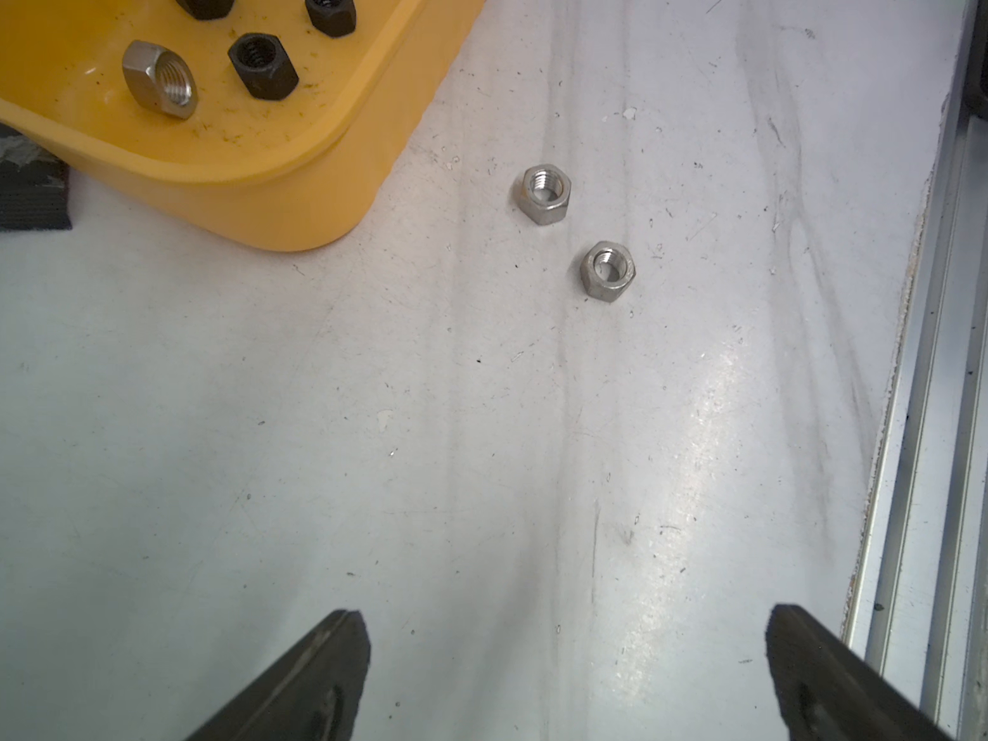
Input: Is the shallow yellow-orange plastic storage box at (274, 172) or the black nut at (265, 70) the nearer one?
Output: The shallow yellow-orange plastic storage box
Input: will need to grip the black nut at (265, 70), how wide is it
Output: 23 mm
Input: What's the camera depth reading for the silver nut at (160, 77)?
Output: 180 mm
